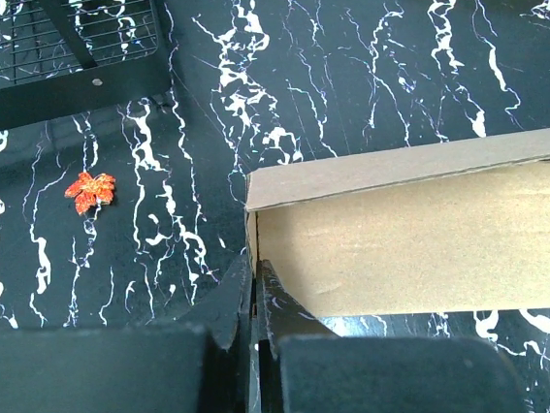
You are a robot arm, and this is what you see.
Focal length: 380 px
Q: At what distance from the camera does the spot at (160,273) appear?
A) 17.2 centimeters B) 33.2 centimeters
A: B
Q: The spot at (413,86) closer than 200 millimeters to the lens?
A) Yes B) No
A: B
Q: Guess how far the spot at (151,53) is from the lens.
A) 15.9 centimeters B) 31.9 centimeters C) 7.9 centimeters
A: B
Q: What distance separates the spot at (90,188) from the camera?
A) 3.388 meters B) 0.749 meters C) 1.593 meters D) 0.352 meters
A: D
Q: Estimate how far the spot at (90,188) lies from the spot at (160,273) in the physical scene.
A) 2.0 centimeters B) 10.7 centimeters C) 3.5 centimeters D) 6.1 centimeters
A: B
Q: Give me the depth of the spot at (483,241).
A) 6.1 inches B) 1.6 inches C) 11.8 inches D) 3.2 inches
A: A
